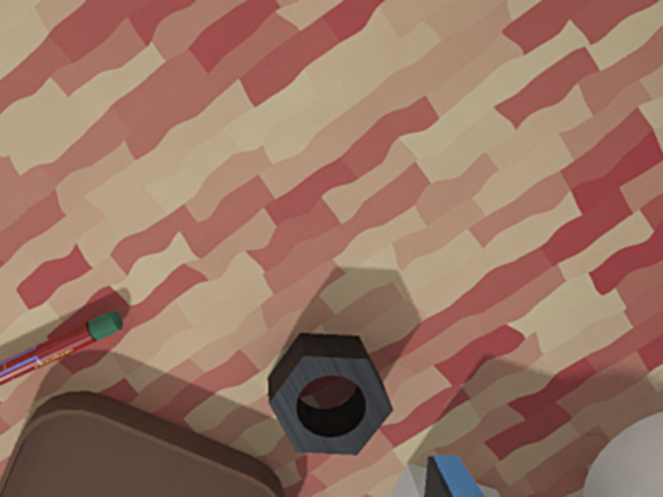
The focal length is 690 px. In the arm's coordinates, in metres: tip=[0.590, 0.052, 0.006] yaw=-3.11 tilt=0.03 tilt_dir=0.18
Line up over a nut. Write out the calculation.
Nut: at (333, 421)
Spot straight below the gripper: (225, 322)
Error right in the picture ≈ 0.041 m
Error up in the picture ≈ -0.035 m
Picture right, in the arm's axes = (cos(yaw), sin(yaw)) = (cos(-3.11), sin(-3.11)) = (-1.000, -0.032)
Picture up, in the arm's axes = (-sin(yaw), cos(yaw)) = (0.032, -1.000)
Move = error right × picture right + error up × picture up = 0.041 × (-1.000, -0.032) + (-0.035) × (0.032, -1.000) = (-0.042, 0.034) m
Goal = tip + move = (0.590, 0.052) + (-0.042, 0.034) = (0.548, 0.086) m
Length of the move = √((-0.042)² + 0.034²) = 0.054 m
Lined up already (within 0.02 m)? 0.054 ≥ 0.02, so no
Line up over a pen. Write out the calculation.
Pen: at (2, 373)
Spot straight below the gripper: (225, 322)
Error right in the picture ≈ -0.084 m
Error up in the picture ≈ -0.018 m
Picture right, in the arm's axes = (cos(yaw), sin(yaw)) = (cos(-3.11), sin(-3.11)) = (-1.000, -0.032)
Picture up, in the arm's axes = (-sin(yaw), cos(yaw)) = (0.032, -1.000)
Move = error right × picture right + error up × picture up = -0.084 × (-1.000, -0.032) + (-0.018) × (0.032, -1.000) = (0.083, 0.021) m
Goal = tip + move = (0.590, 0.052) + (0.083, 0.021) = (0.673, 0.073) m
Length of the move = √(0.083² + 0.021²) = 0.086 m
Lined up already (within 0.02 m)? 0.086 ≥ 0.02, so no
